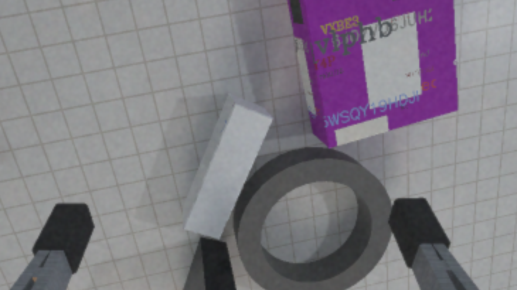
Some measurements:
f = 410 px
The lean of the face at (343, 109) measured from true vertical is 90 degrees.
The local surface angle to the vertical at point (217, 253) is 0 degrees.
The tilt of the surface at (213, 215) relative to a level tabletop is 0 degrees.
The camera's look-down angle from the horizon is 70 degrees.
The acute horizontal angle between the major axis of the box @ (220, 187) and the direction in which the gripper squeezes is 66 degrees.
